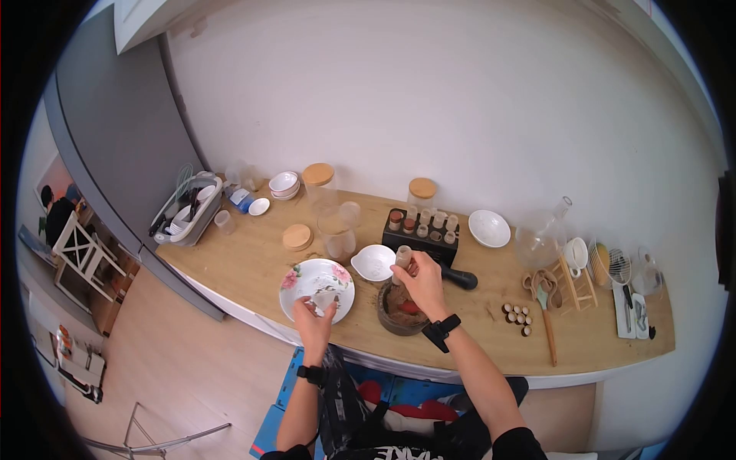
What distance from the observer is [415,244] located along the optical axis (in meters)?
0.636

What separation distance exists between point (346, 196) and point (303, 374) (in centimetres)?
61.5

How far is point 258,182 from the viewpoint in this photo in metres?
0.879

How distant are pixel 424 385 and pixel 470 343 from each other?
0.813 m

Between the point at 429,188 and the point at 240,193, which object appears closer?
the point at 429,188

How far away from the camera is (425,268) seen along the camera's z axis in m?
0.408

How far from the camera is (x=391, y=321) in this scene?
47.9 centimetres

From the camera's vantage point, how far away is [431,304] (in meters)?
0.389

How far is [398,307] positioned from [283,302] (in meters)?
0.301

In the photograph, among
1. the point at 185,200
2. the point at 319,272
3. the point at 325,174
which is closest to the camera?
the point at 319,272

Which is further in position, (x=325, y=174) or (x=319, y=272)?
(x=325, y=174)

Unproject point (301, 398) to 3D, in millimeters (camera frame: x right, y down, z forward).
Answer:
(-137, 306, 336)

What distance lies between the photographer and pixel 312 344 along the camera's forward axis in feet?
1.311

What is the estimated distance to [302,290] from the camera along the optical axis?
2.026 feet

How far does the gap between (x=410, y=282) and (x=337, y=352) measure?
1.168ft

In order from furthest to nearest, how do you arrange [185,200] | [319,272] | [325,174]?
[185,200] → [325,174] → [319,272]

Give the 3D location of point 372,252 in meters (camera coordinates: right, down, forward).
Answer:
(-0.011, 0.060, 0.662)

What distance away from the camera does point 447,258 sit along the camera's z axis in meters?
0.632

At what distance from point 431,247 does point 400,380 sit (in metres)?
0.744

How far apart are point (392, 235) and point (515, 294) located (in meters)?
0.409

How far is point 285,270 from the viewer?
658 millimetres

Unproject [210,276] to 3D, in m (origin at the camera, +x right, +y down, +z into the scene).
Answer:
(-0.546, 0.147, 0.627)

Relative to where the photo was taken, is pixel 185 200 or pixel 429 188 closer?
pixel 429 188
